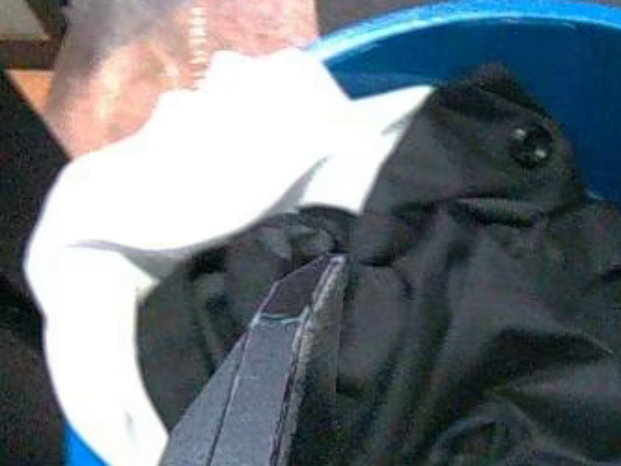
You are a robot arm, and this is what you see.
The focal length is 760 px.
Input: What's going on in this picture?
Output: A dark gripper finger reaches towards crumpled black fabric in a round blue container, with a bright white shape draped along the left side.
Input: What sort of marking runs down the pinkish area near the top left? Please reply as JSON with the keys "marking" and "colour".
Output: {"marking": "a ladder-like row of short dashes", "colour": "pale"}
Input: Which is closer: point <551, 457>, point <539, 58>? Answer in a sentence.
Output: In the comparison between point <551, 457> and point <539, 58>, the closer to the camera is point <551, 457>.
Input: Using depth, how far is point <332, 90> from the black clothes at <502, 349>? I need it in centimeters. Answer in a sentence.
Output: distance from point <332, 90> to the black clothes at <502, 349> is roughly 12.5 cm
Input: Depth check: which is nearer the camera, the black clothes at <502, 349> or point <457, 153>? Answer in a sentence.
Output: Measured from the camera, the closer of the black clothes at <502, 349> and point <457, 153> is the black clothes at <502, 349>.
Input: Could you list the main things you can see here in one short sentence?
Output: I can see a blue tub, black fabric, something white, a pinkish patch and a dark grey gripper finger.
